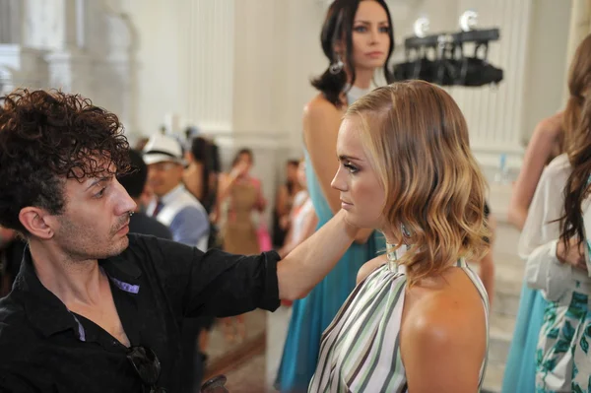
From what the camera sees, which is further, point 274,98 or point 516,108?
point 274,98

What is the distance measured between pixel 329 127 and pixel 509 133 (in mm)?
3822

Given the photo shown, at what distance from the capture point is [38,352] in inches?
46.5

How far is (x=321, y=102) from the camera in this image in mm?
1888

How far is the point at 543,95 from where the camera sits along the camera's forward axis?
5648 mm

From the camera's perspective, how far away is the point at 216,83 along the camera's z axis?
271 inches

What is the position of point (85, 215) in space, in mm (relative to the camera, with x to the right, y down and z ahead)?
(-485, 43, 1286)

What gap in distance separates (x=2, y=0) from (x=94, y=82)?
5.07ft

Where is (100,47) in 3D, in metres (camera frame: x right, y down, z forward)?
(-2.75, -2.10, 7.87)

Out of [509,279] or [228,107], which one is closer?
[509,279]

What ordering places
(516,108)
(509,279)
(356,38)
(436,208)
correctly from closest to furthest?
(436,208)
(356,38)
(509,279)
(516,108)

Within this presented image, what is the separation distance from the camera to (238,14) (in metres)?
6.82

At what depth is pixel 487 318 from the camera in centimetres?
104

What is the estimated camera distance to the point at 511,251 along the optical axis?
175 inches

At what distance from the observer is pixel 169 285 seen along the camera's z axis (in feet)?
4.81

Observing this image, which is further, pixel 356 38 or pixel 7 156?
pixel 356 38

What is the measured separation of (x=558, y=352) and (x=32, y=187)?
1546mm

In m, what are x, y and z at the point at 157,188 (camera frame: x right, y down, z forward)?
(-0.84, -0.05, 3.37)

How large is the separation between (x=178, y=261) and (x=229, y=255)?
0.14 m

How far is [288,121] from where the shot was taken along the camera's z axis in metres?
7.53

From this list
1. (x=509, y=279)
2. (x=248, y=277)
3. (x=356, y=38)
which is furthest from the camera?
(x=509, y=279)

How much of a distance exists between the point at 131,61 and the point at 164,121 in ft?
3.36

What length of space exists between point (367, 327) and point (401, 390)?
0.14 metres
